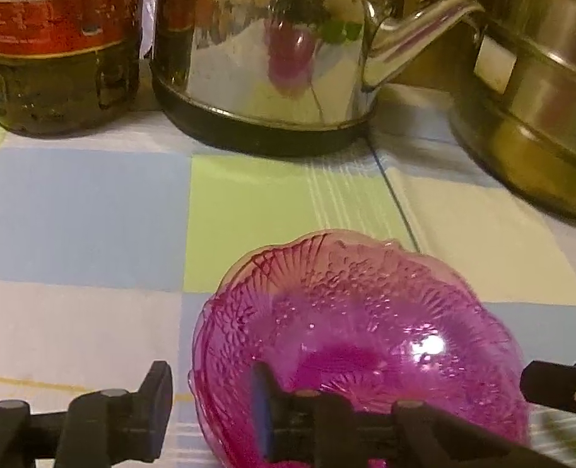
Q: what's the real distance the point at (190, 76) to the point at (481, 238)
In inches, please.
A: approx 11.2 inches
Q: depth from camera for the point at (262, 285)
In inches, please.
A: Somewhere near 10.1 inches.
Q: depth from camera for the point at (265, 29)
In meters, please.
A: About 0.347 meters.
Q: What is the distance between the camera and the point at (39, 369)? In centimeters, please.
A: 22.3 centimeters, roughly.
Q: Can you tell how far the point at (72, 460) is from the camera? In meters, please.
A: Maybe 0.066 meters.
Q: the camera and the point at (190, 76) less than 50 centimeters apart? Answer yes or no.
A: yes
